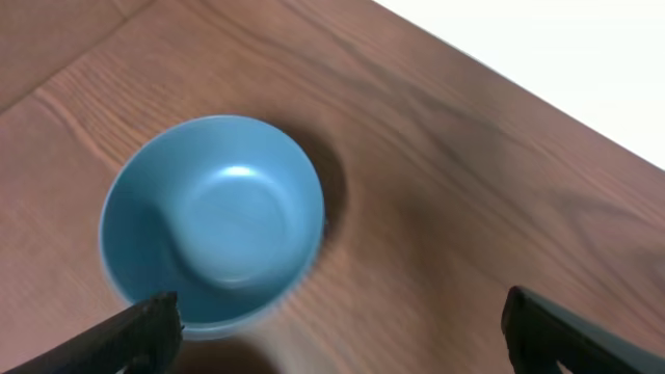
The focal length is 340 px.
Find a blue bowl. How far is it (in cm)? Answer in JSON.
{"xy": [213, 224], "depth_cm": 31.2}
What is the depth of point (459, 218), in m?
0.324
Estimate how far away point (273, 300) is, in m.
0.239
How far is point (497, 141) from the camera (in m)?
0.354
